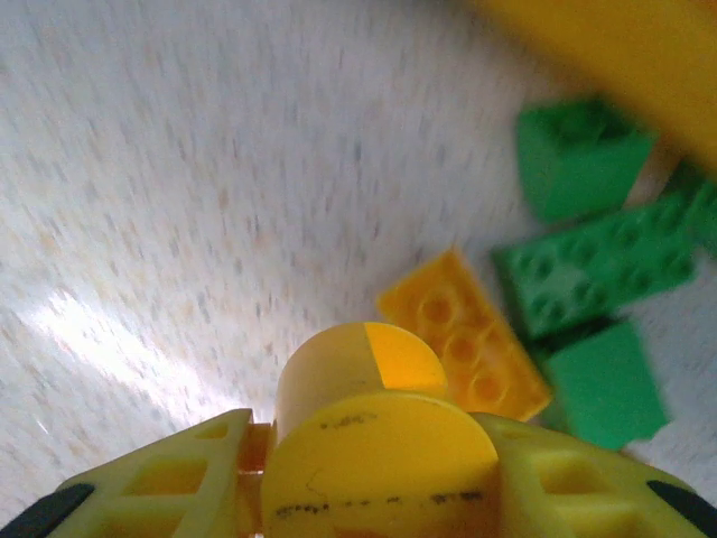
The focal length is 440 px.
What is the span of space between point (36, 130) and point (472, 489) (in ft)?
0.58

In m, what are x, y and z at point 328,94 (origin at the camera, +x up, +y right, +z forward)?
(0.065, -0.011, 0.158)

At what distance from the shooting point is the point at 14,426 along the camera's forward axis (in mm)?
160

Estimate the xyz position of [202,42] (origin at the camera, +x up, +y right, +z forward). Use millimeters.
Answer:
(82, -56, 154)

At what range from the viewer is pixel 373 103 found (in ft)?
0.52

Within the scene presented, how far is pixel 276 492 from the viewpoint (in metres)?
0.07

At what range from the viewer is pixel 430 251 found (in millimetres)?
165

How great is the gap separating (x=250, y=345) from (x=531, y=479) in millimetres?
119

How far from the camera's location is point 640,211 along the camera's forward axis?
0.15 meters

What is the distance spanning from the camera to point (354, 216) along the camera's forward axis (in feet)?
0.53

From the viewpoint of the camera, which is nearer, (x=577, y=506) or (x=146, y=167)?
(x=577, y=506)

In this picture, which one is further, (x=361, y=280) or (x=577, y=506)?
(x=361, y=280)

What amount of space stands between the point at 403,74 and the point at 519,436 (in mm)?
131

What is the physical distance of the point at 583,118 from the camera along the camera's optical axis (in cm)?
14.8

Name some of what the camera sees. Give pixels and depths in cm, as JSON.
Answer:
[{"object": "loose yellow brick", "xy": [465, 336], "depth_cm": 14.7}, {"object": "rounded yellow brick", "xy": [364, 381], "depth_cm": 6.9}]

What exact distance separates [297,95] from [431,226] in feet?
0.22

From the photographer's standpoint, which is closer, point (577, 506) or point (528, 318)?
point (577, 506)

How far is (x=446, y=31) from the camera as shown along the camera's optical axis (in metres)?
0.16
